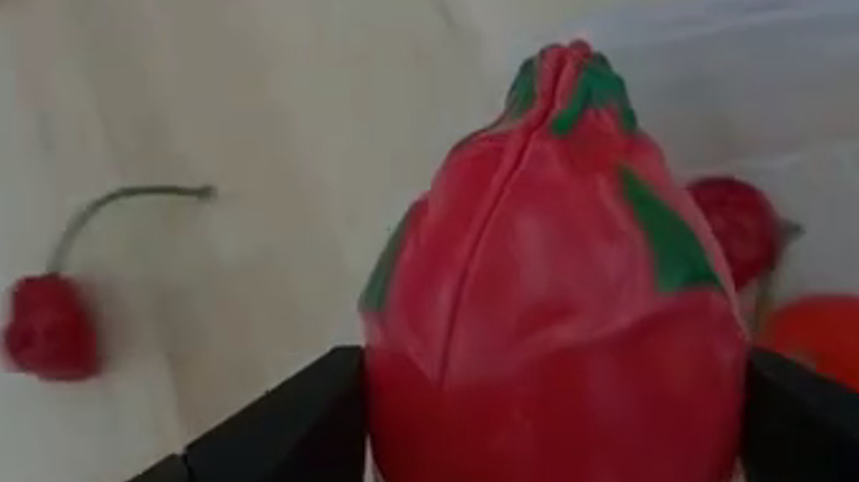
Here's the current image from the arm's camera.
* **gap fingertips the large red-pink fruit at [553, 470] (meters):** 0.025
